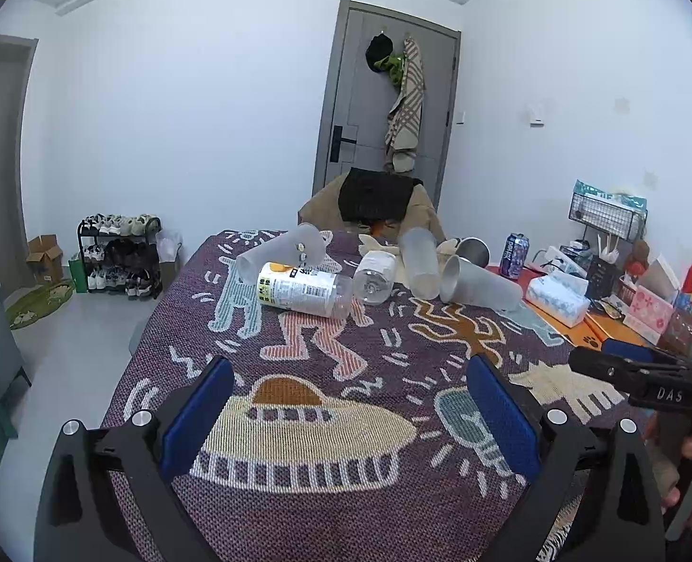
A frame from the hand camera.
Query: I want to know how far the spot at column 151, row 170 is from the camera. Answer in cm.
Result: 150.3cm.
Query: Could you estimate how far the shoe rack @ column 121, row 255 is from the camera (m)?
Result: About 1.483m from the camera.
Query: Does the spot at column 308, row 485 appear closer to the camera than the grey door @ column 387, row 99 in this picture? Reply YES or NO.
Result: YES
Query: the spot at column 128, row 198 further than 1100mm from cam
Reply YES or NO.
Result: YES
